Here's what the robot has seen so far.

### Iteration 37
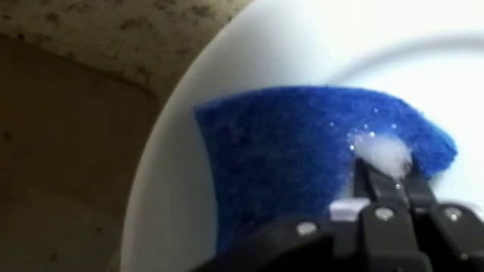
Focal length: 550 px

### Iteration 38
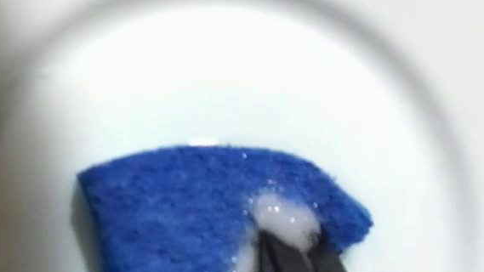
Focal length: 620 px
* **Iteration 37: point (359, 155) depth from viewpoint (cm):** 16.3
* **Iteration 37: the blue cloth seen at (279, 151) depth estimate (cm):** 16.9
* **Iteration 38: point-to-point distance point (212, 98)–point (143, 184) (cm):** 3.2
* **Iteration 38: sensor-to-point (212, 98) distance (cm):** 17.6
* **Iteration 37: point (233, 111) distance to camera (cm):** 17.1
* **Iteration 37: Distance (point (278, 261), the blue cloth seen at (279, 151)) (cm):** 6.4
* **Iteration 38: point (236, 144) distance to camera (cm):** 17.4
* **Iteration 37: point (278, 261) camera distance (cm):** 10.8
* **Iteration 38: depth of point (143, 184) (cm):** 16.3
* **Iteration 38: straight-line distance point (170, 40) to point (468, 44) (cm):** 8.5
